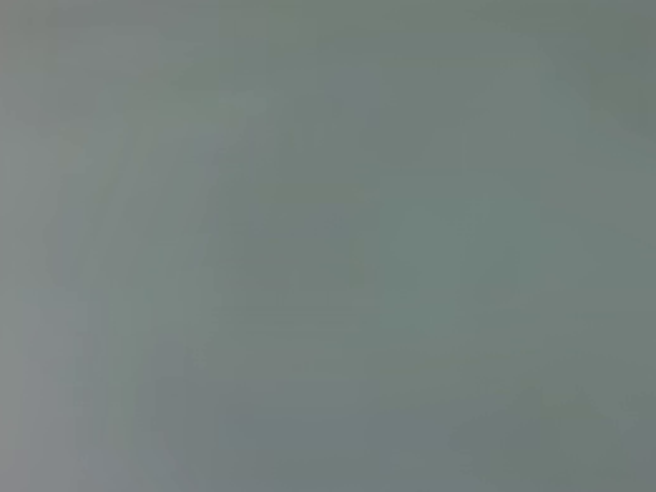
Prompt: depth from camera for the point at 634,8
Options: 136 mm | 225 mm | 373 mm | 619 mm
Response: 225 mm

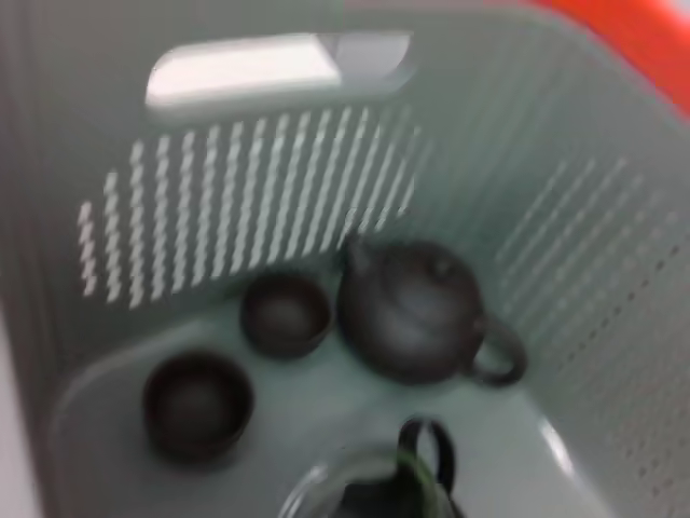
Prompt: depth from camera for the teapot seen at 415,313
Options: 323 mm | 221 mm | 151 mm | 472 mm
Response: 323 mm

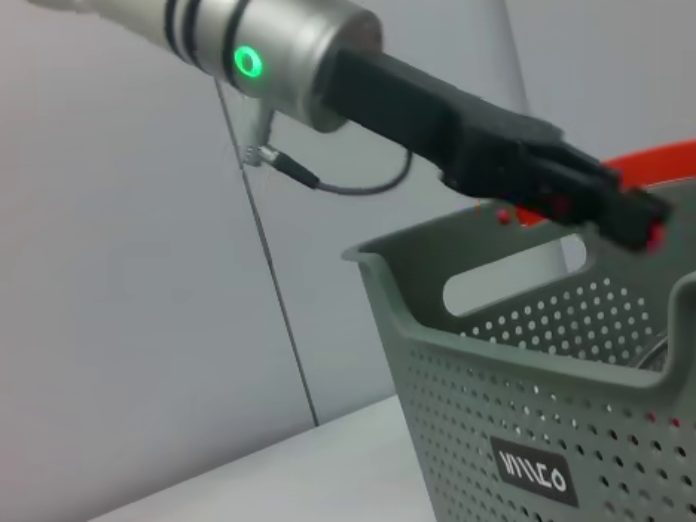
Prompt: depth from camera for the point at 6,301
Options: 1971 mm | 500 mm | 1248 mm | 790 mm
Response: 790 mm

